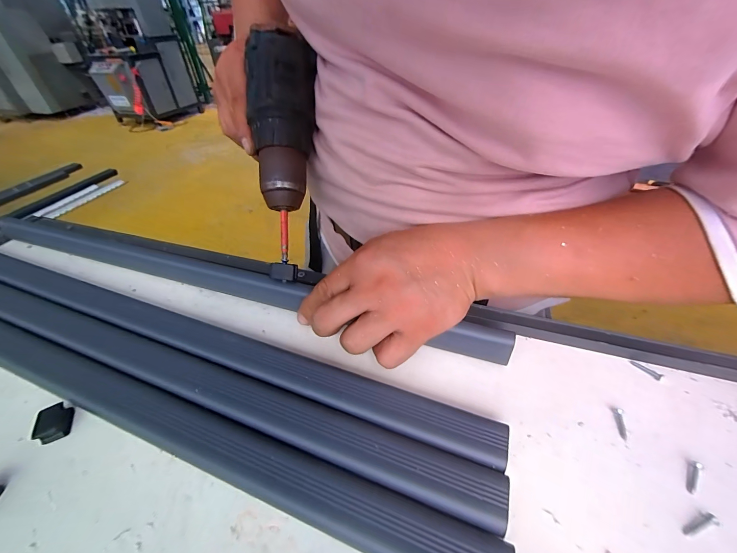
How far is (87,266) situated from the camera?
0.344m

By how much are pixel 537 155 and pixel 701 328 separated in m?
1.858

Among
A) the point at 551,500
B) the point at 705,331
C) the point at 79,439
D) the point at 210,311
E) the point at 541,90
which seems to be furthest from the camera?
the point at 705,331

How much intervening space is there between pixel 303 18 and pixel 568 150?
0.689ft

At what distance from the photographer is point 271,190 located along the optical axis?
0.849 feet

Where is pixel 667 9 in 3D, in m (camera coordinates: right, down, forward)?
(0.110, -0.099, 0.115)

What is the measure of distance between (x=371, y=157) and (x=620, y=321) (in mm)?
1728

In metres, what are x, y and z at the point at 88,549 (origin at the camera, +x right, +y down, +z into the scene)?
(-0.144, 0.140, 0.160)

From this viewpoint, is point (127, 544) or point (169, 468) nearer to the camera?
point (127, 544)

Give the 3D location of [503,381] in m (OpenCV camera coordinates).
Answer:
(0.099, 0.077, 0.228)

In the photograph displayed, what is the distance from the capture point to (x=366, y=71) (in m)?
0.215

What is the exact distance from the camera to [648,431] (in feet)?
0.656

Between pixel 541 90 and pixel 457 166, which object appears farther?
pixel 457 166

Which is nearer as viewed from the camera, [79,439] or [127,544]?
[127,544]

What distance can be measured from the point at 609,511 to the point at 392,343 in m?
0.147

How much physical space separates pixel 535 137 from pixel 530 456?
0.188 metres

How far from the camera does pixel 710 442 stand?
19.5 cm

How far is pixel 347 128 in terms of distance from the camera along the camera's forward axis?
0.245 m

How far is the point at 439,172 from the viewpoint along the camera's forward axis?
0.228 meters

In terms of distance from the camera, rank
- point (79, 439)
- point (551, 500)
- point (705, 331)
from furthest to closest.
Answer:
point (705, 331), point (79, 439), point (551, 500)

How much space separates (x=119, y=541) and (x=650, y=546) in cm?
27.4

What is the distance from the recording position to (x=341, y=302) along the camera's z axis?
0.701 ft

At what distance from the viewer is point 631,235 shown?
201 mm
